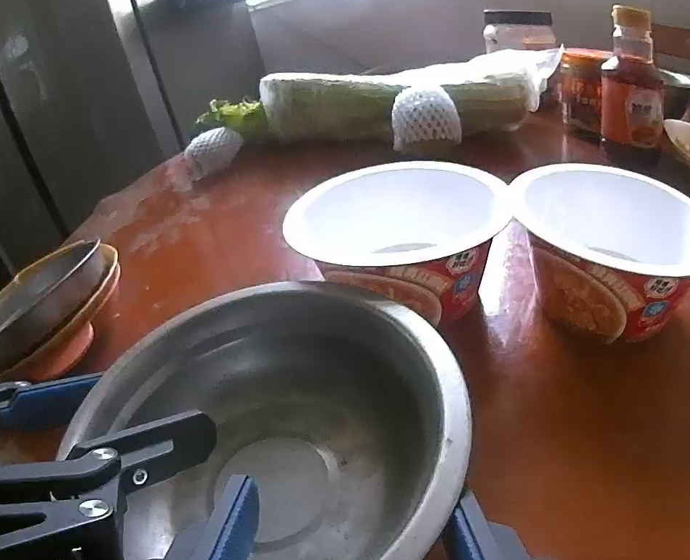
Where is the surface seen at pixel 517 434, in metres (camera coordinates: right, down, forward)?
(0.066, 0.057, 0.154)

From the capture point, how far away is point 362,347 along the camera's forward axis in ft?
0.55

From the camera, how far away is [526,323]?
8.00 inches

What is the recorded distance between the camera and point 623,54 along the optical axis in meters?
0.30

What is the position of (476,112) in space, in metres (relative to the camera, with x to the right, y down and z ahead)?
(0.122, -0.165, 0.395)

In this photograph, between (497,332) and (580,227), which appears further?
(580,227)

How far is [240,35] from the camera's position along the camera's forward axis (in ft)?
4.01

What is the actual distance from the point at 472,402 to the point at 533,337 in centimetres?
4.9

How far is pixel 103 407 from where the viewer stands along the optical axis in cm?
15.0

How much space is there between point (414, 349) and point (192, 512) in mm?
105

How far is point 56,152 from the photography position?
980 mm

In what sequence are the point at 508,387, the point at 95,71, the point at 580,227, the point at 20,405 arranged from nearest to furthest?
the point at 20,405 < the point at 508,387 < the point at 580,227 < the point at 95,71

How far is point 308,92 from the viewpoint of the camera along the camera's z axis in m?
0.45

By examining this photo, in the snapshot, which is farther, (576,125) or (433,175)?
(576,125)

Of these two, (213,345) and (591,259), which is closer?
(591,259)

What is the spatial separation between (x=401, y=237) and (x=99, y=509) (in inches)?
8.19

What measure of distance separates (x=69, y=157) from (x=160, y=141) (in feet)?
1.00

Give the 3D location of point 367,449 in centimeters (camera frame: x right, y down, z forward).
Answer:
(0.8, 6.2, 15.5)

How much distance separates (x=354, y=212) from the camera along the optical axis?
0.24m

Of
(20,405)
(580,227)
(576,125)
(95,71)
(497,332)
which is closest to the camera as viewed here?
(20,405)

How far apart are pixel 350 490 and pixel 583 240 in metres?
0.19

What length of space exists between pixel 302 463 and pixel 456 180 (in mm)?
159

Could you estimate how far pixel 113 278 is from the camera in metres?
0.26
